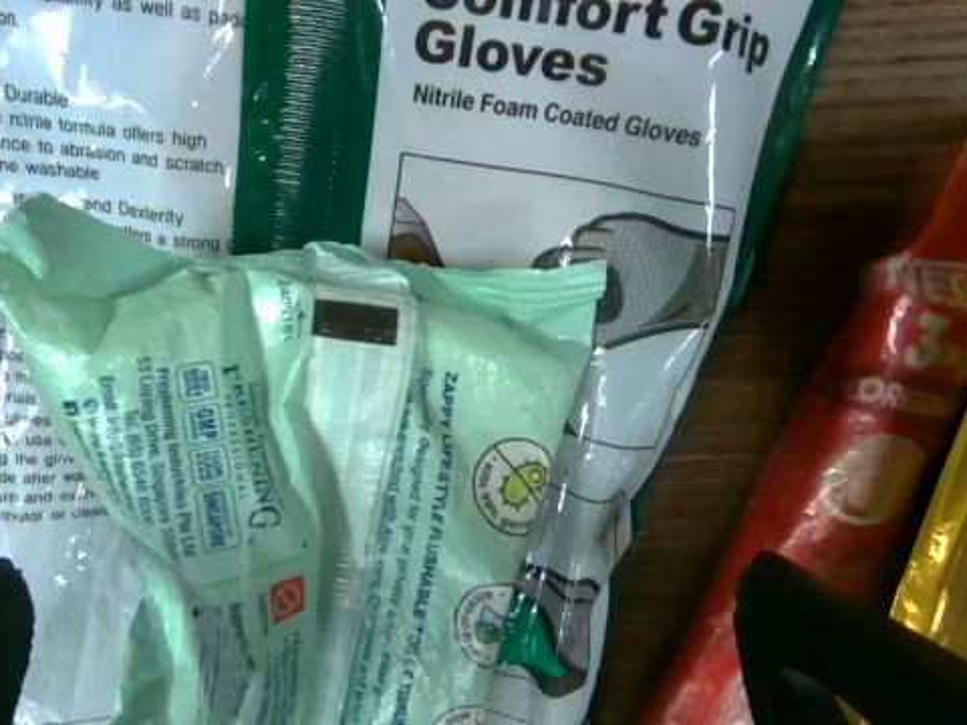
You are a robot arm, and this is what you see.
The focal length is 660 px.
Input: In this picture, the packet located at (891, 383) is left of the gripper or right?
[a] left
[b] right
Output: [b] right
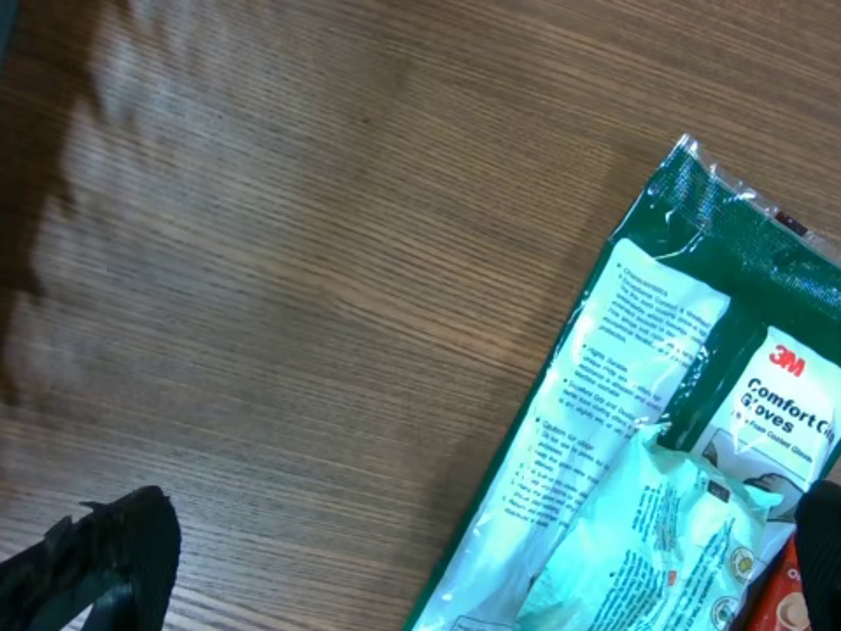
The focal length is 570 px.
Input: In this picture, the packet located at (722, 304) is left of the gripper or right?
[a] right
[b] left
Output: [a] right
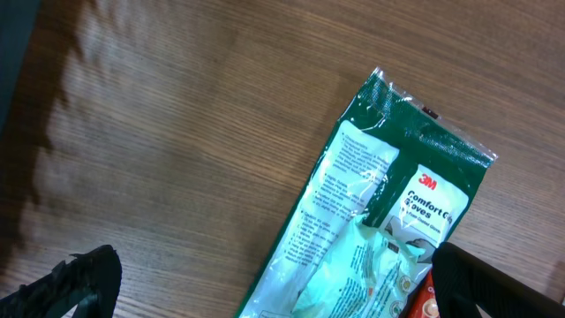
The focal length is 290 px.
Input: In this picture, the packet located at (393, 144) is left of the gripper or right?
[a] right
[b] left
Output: [a] right
